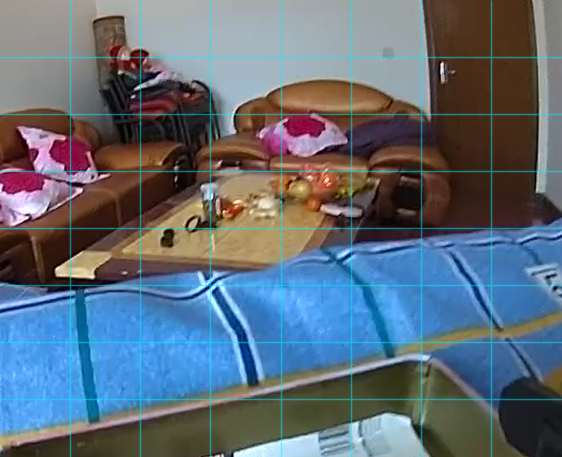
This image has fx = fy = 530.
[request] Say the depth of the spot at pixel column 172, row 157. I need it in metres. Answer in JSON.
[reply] {"result_m": 3.33}
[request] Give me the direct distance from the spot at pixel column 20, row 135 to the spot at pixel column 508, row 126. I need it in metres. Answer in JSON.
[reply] {"result_m": 3.46}
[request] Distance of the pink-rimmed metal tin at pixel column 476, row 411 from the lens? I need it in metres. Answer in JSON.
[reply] {"result_m": 0.21}
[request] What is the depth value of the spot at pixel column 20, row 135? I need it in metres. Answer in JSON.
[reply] {"result_m": 2.78}
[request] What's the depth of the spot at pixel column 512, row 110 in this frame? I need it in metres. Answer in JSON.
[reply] {"result_m": 3.86}
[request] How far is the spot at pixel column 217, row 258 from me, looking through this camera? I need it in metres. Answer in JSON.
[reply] {"result_m": 1.40}
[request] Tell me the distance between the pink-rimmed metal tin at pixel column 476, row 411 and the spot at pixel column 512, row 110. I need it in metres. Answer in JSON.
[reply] {"result_m": 4.21}
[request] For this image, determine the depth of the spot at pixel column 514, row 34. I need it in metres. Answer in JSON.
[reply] {"result_m": 3.69}
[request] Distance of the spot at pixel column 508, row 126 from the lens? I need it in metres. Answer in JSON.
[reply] {"result_m": 3.90}
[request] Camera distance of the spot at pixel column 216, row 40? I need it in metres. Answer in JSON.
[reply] {"result_m": 4.08}
